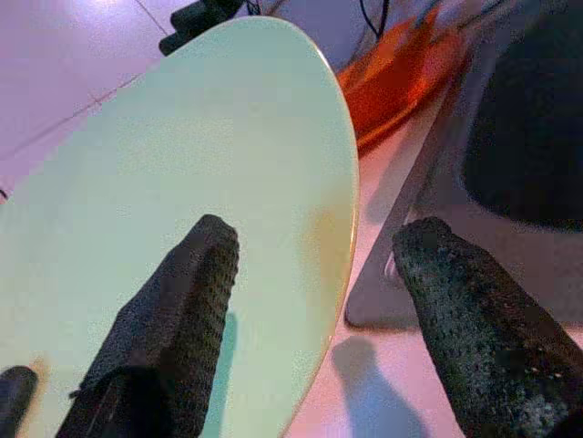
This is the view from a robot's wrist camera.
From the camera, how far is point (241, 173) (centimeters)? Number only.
15.5
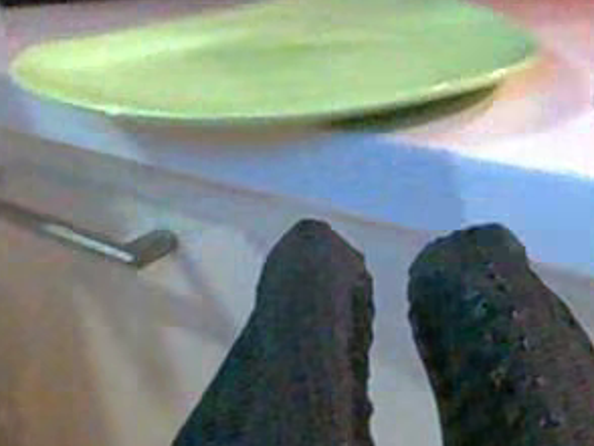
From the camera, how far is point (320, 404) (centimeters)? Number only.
6.8
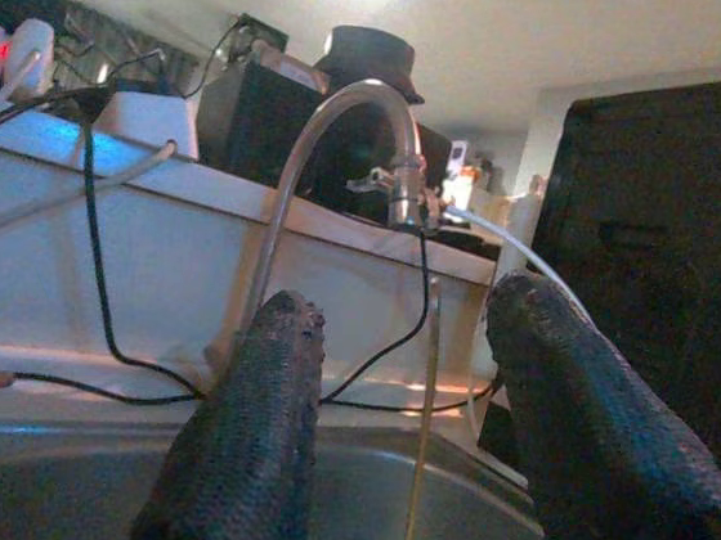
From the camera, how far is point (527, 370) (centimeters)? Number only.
8.4
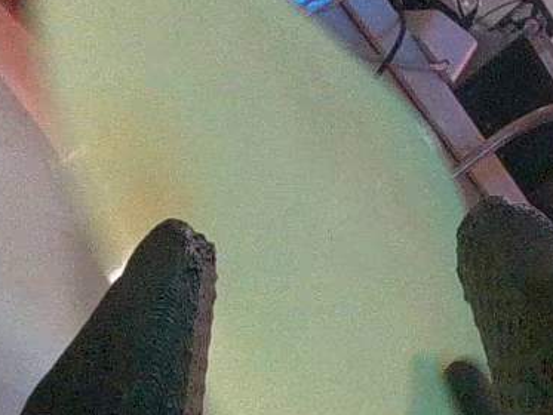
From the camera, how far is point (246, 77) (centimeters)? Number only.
21.4
